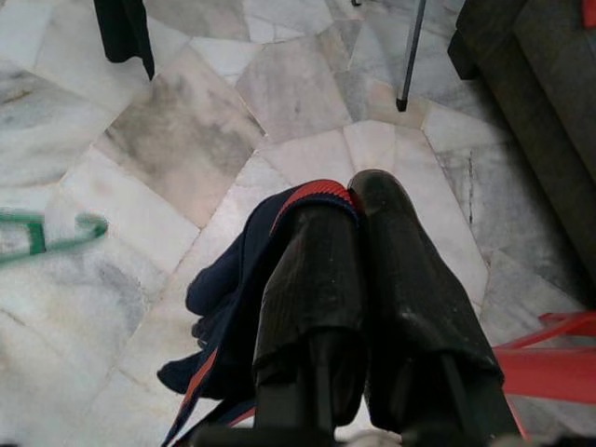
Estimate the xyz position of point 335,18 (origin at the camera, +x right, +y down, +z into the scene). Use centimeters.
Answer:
(10.7, -59.3, 110.5)

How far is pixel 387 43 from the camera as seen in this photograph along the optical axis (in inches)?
43.70

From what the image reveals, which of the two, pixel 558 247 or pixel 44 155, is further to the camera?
pixel 558 247

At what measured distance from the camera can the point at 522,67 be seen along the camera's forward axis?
899mm

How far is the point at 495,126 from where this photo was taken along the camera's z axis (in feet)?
3.538

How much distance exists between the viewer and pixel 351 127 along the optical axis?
3.177ft

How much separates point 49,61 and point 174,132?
338 mm

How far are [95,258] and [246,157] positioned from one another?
38.0cm

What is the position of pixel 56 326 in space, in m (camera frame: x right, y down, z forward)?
(-0.438, 0.194, 0.671)

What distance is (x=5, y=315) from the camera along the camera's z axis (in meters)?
0.662

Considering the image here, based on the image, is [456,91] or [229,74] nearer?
[229,74]

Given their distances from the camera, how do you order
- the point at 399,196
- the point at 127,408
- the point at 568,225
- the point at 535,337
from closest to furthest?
the point at 399,196
the point at 127,408
the point at 535,337
the point at 568,225

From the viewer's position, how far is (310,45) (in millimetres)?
1043

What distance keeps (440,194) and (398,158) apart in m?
0.140

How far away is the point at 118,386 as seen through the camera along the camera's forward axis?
65.9 centimetres

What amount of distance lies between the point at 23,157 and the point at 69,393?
0.479 m

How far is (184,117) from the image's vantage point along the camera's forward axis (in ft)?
2.890
